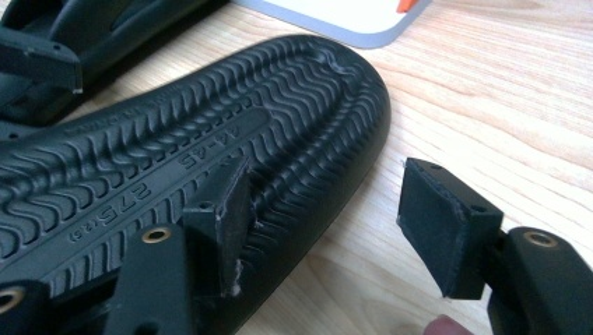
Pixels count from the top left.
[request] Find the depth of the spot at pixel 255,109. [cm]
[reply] It's about 13.9 cm away.
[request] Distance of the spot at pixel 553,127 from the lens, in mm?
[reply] The spot at pixel 553,127 sits about 155 mm away.
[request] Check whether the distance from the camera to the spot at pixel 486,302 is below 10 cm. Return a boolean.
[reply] False
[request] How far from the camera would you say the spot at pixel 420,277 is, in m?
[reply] Approximately 0.128 m.
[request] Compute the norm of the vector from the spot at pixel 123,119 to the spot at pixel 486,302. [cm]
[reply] Best guess: 16.1 cm.
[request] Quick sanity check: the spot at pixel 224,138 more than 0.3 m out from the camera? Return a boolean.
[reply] False
